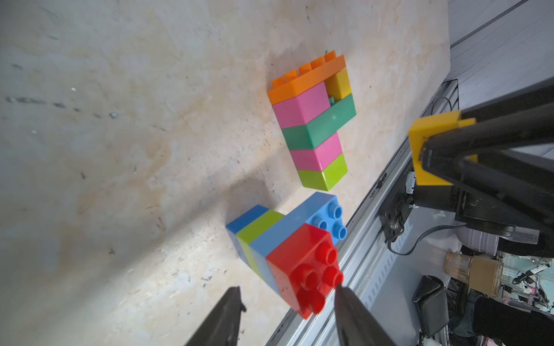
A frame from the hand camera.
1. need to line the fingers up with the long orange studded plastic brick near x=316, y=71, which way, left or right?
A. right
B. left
A
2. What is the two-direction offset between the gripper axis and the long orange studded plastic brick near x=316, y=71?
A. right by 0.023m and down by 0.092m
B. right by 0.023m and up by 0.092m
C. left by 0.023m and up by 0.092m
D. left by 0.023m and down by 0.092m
B
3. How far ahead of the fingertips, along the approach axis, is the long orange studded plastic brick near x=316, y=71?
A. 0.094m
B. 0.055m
A
